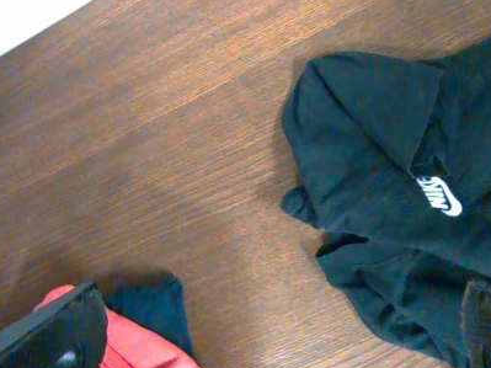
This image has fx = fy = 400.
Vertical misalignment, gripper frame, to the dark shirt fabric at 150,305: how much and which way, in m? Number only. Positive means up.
-0.168
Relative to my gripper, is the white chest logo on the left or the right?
right
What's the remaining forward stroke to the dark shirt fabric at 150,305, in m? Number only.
0.160
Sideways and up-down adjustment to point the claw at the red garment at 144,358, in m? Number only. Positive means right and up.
[-0.102, -0.183]
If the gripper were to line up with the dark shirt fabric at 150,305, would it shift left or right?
left
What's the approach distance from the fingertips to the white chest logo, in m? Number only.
0.190
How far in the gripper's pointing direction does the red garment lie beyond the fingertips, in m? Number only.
0.124
